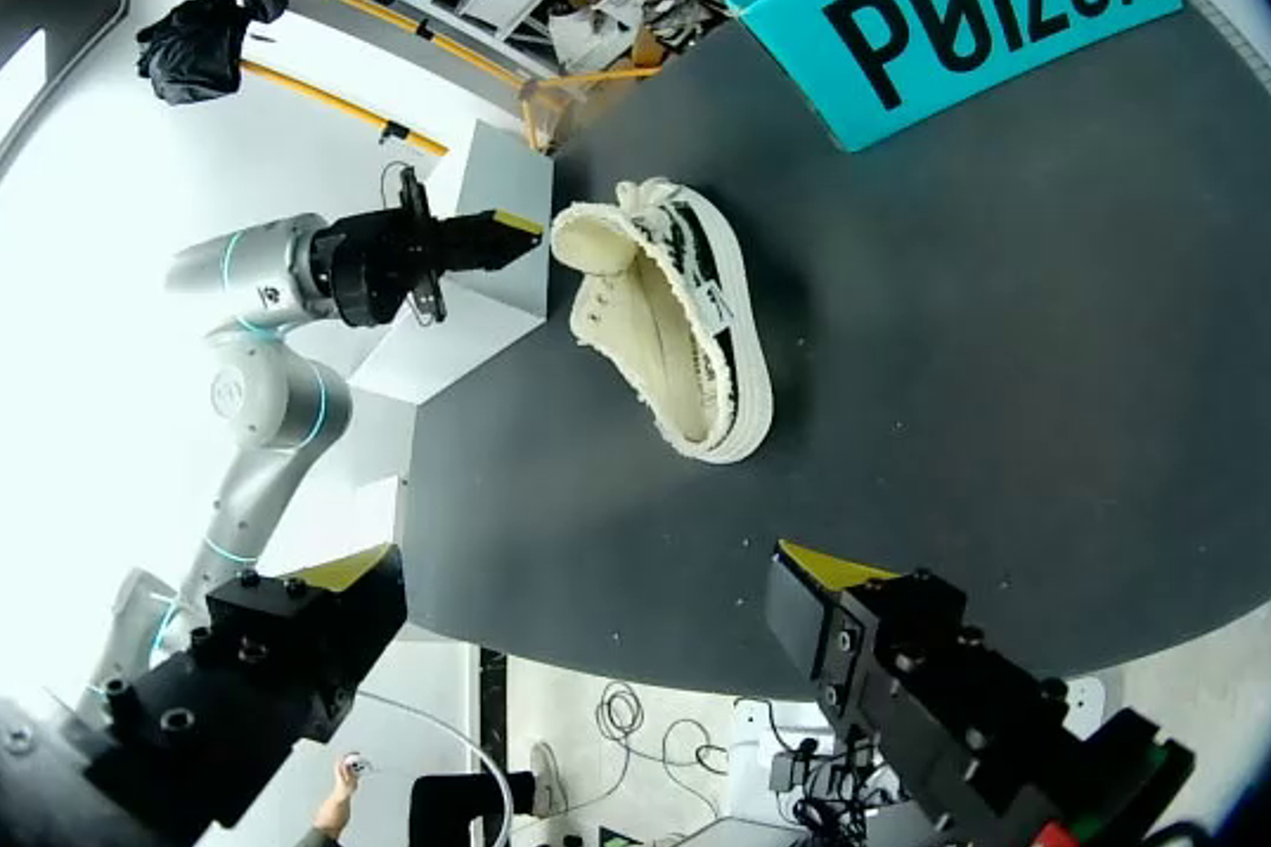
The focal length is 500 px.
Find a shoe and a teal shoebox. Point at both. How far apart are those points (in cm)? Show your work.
Shoe: pixel (663, 346), depth ≈ 37.3 cm
Teal shoebox: pixel (895, 15), depth ≈ 20.1 cm
Gap across the image ≈ 24.0 cm
Depth gap = 37.3 - 20.1 = 17.2 cm
Straight-line distance = sqrt(gap across the image^2 + depth gap^2) = sqrt(24.0^2 + 17.2^2) = 29.5 cm
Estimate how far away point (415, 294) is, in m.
0.393
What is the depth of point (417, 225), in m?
0.361
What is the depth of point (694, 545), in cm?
35.0
